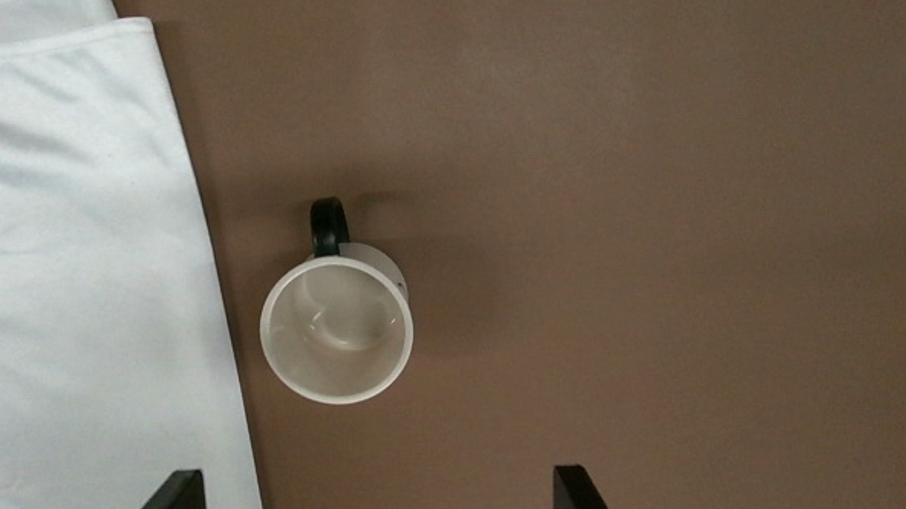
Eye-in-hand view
Question: In a per-half count of items, which half's total, right or left, does the cloth at pixel [84, 381] add to? Format: JSON
Answer: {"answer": "left"}

Question: To line up the gripper with the white mug at pixel [335, 320], which way, right or left, should the gripper be moved in the camera's view? Format: JSON
Answer: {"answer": "left"}

